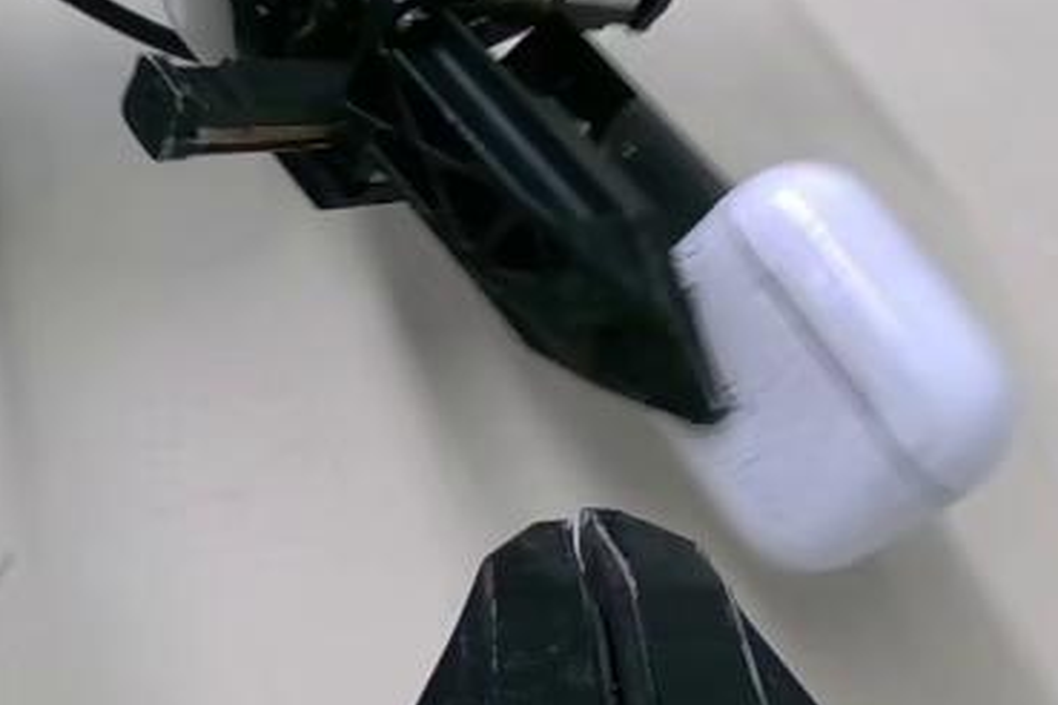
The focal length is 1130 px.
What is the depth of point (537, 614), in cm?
7.6
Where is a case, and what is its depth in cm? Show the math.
Position in the image: (838, 362)
Edges: (703, 219), (928, 519)
Apparent size = √((928 − 703)² + (519 − 219)²) = 375 px
Physical size ≈ 4.9 cm
Depth = focal length × physical size ÷ apparent size = 1130 × 4.9 ÷ 375 = 14.8 cm
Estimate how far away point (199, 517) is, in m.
0.24
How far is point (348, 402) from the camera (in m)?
0.25
